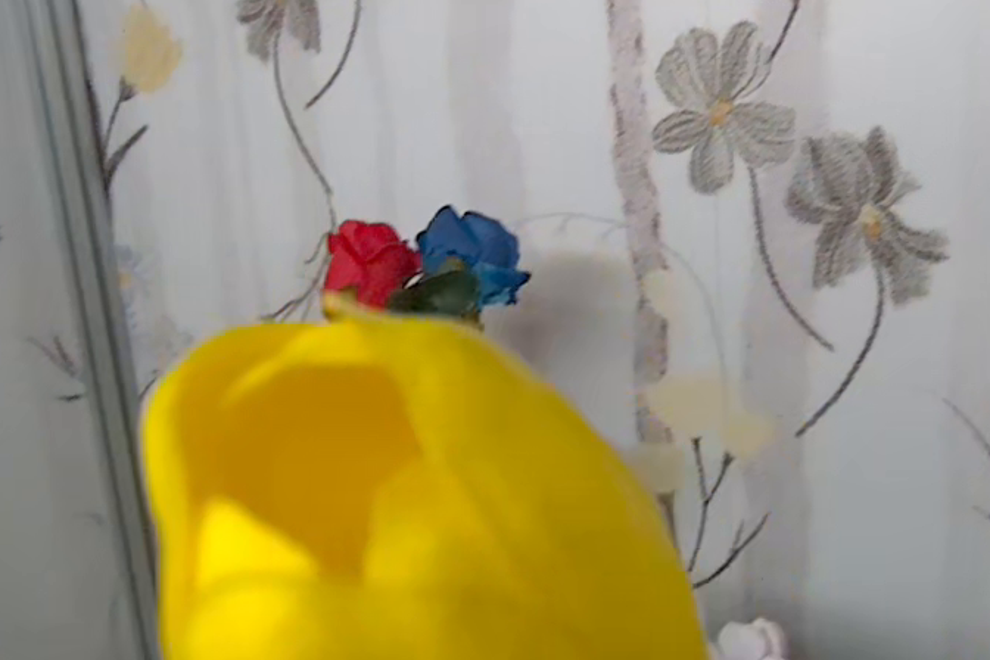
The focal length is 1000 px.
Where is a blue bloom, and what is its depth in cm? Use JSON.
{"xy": [473, 243], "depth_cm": 57.7}
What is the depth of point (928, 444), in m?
0.604
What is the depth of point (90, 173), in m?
0.913
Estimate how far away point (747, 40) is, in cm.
61.1
